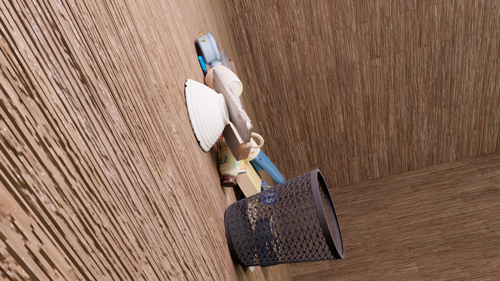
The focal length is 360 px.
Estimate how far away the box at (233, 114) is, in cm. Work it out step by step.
Endpoints: (217, 68), (234, 157)
Actual size ~ 23.3 cm
Size in the image = sqrt((234 - 217)**2 + (157 - 68)**2) = 91 px
Distance from the camera = focal length * actual size / size in the image = 360 * 23.3 / 91 = 92.2 cm
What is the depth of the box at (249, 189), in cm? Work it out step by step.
Endpoints: (247, 162), (253, 228)
Actual size ~ 22.9 cm
Size in the image = sqrt((253 - 247)**2 + (228 - 162)**2) = 66 px
Distance from the camera = focal length * actual size / size in the image = 360 * 22.9 / 66 = 124.9 cm
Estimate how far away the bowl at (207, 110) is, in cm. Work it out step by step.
Endpoints: (188, 78), (209, 150)
Actual size ~ 17.8 cm
Size in the image = sqrt((209 - 188)**2 + (150 - 78)**2) = 75 px
Distance from the camera = focal length * actual size / size in the image = 360 * 17.8 / 75 = 85.4 cm
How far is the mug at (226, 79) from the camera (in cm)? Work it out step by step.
Endpoints: (206, 73), (242, 90)
Actual size ~ 11.7 cm
Size in the image = sqrt((242 - 206)**2 + (90 - 73)**2) = 40 px
Distance from the camera = focal length * actual size / size in the image = 360 * 11.7 / 40 = 105.3 cm
